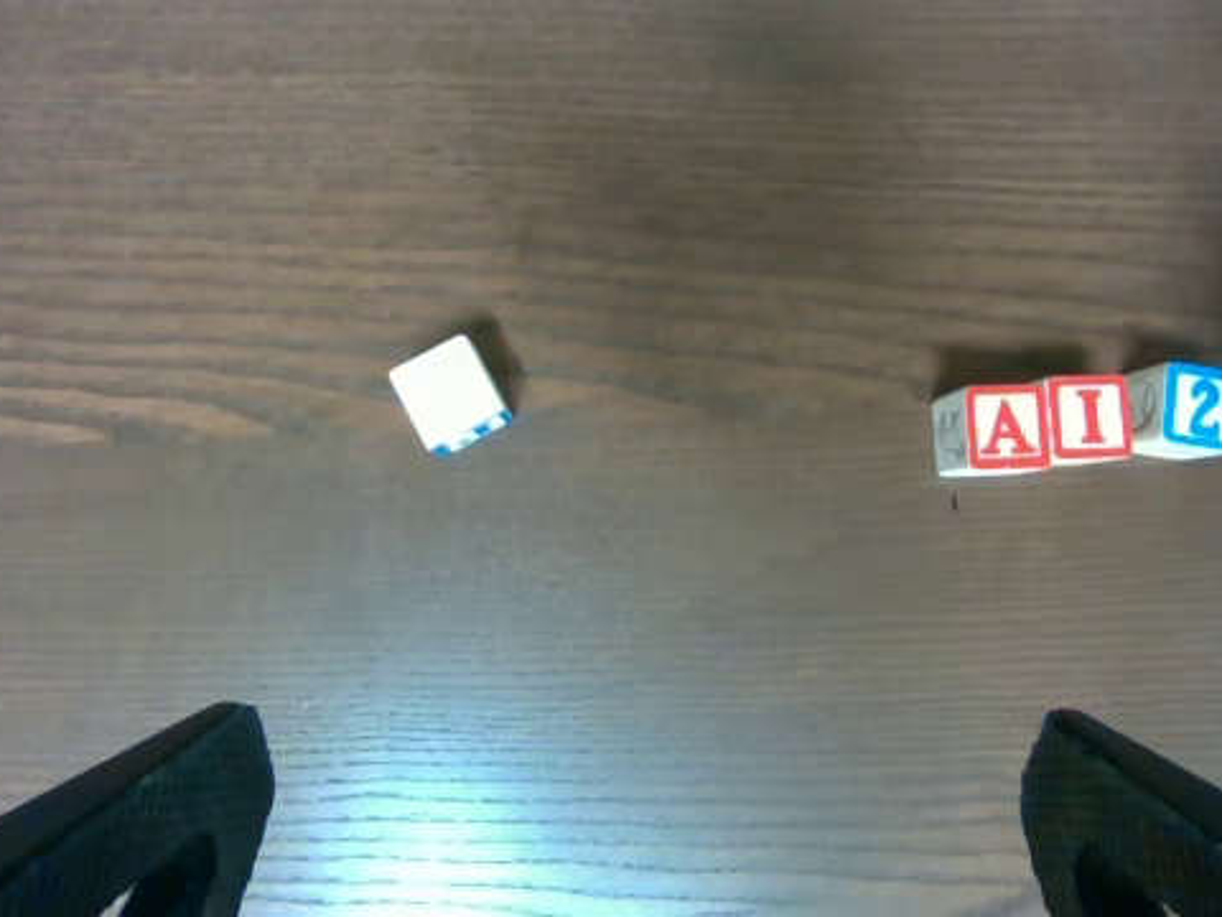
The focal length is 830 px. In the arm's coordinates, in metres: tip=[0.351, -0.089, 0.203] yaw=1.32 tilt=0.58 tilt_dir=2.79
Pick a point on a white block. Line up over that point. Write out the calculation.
White block: at (994, 436)
Going straight down, the gripper lands at: (598, 617)
Offset right in the picture ≈ 0.137 m
Offset up in the picture ≈ 0.065 m
Picture right, in the arm's axes = (cos(yaw), sin(yaw)) = (cos(1.32), sin(1.32)) = (0.248, 0.969)
Picture up, in the arm's axes = (-sin(yaw), cos(yaw)) = (-0.969, 0.248)
Move = offset right × picture right + offset up × picture up = 0.137 × (0.248, 0.969) + 0.065 × (-0.969, 0.248) = (-0.029, 0.149) m
New position = tip + move = (0.351, -0.089) + (-0.029, 0.149) = (0.322, 0.060) m
Distance to move = √((-0.029)² + 0.149²) = 0.152 m
Already lined up (within 0.02 m)? 0.152 ≥ 0.02, so no
